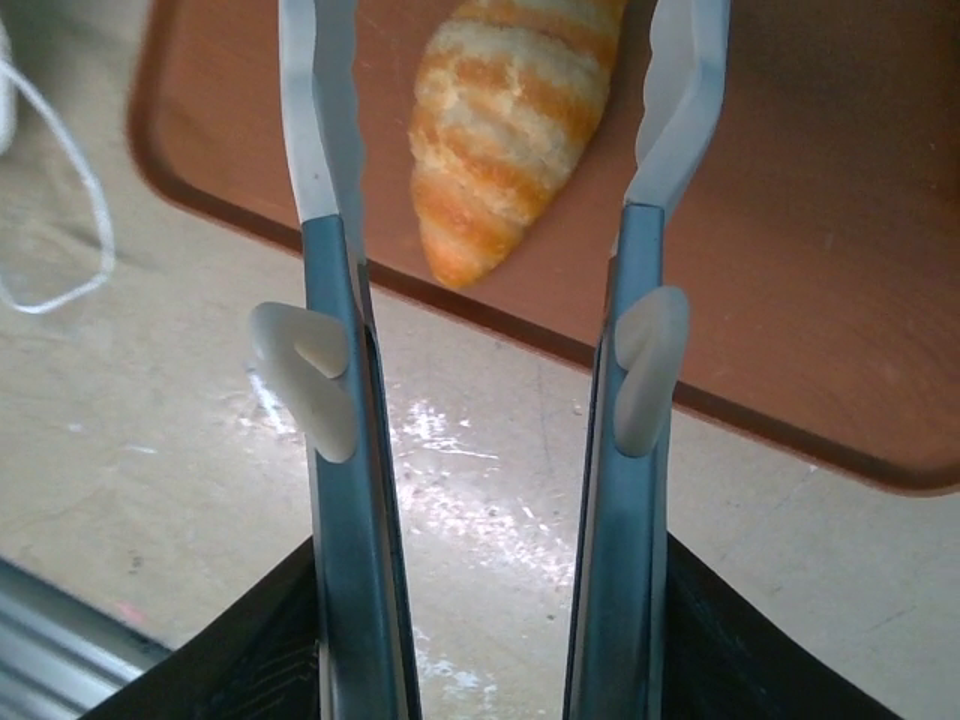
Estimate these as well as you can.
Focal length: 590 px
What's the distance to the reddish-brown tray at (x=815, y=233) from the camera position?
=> Estimated at 22.1 centimeters.
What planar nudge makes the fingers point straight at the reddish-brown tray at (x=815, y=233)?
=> Slide 12.4 centimeters right and 1.2 centimeters up.
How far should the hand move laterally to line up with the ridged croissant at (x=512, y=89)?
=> Maybe 0.7 centimeters right.
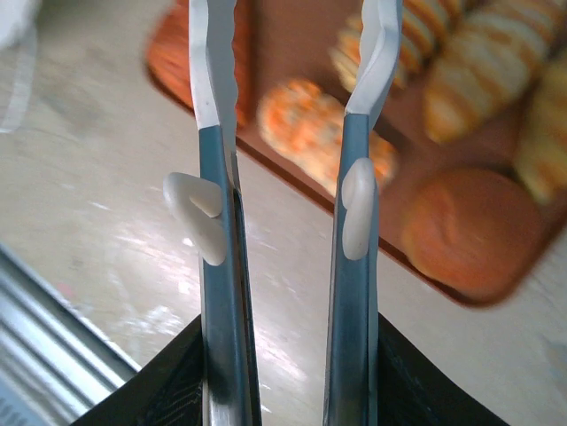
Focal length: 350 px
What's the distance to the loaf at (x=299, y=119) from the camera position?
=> Estimated at 26.0 centimeters.
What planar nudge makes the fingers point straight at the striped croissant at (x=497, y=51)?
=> Slide 14.3 centimeters right and 6.1 centimeters up.
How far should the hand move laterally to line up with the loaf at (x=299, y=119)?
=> Maybe 0.8 centimeters right.
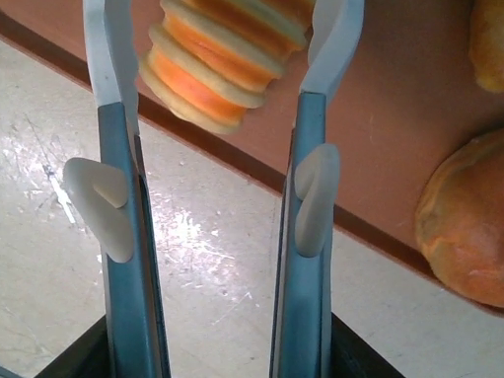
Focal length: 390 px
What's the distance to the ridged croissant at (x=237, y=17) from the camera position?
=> Estimated at 15.4 centimeters.
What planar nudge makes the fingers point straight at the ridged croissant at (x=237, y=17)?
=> Slide 0.7 centimeters right and 6.5 centimeters up.
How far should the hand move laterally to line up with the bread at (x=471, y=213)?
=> Maybe 11.8 centimeters right.
